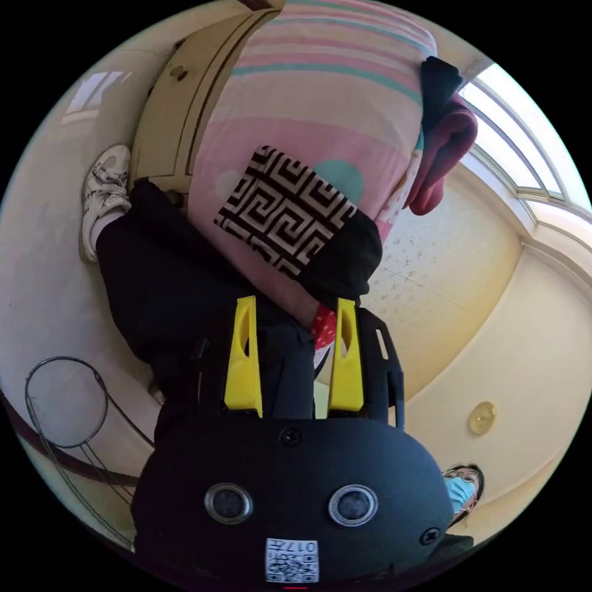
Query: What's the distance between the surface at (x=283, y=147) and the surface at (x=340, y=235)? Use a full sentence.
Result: distance from the surface at (x=283, y=147) to the surface at (x=340, y=235) is roughly 11.0 centimetres
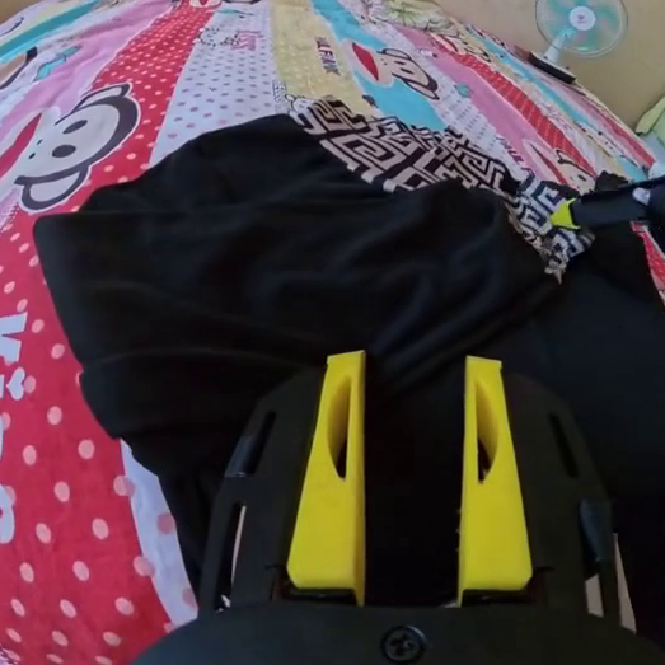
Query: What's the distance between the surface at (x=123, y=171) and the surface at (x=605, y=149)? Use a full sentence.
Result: distance from the surface at (x=123, y=171) to the surface at (x=605, y=149) is roughly 92.5 centimetres
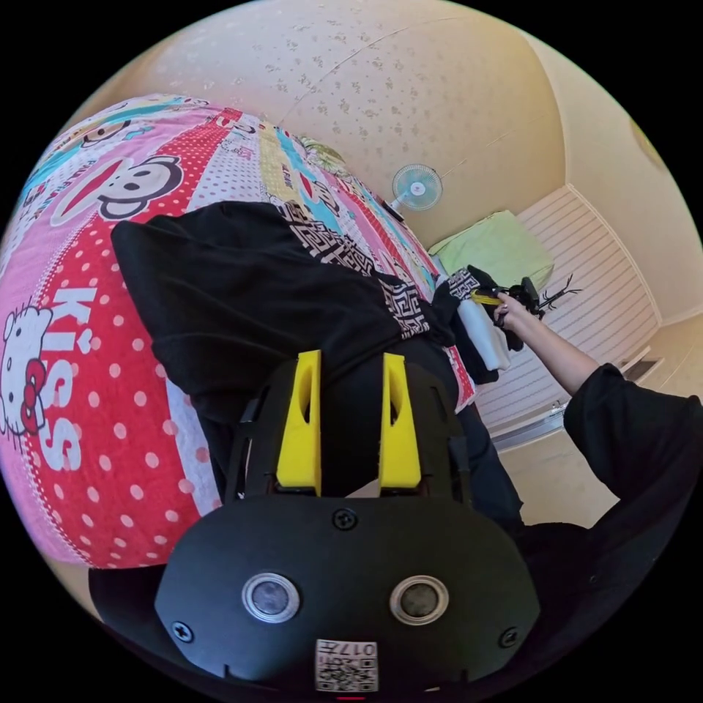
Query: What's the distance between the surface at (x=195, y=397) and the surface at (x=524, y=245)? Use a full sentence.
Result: distance from the surface at (x=195, y=397) to the surface at (x=524, y=245) is roughly 272.7 centimetres
